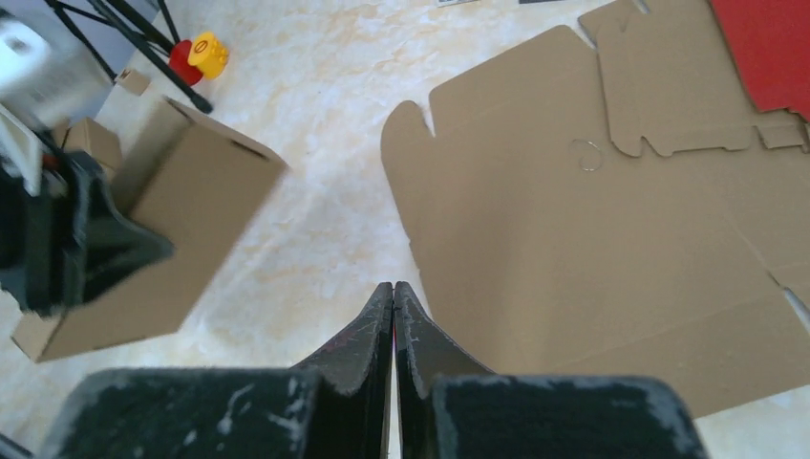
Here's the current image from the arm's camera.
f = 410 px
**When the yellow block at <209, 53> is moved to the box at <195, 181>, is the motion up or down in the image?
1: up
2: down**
2

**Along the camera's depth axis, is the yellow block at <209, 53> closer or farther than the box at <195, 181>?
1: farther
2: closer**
1

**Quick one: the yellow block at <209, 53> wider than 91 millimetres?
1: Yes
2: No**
2

